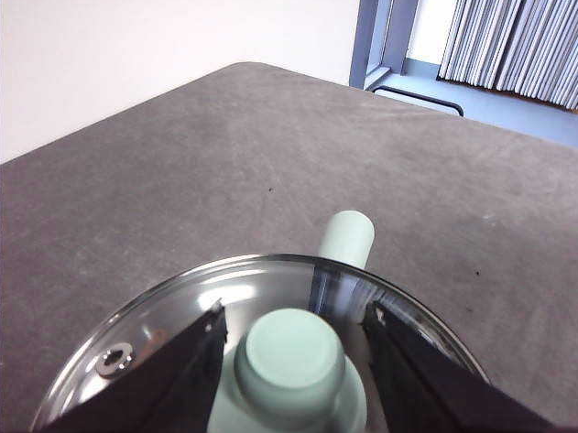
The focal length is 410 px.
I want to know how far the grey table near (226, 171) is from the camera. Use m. 0.526
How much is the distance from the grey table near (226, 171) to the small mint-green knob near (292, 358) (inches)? 17.0
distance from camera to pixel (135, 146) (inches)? 21.9
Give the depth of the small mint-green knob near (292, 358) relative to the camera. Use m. 0.113
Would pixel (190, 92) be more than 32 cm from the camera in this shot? yes
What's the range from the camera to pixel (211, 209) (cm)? 46.4
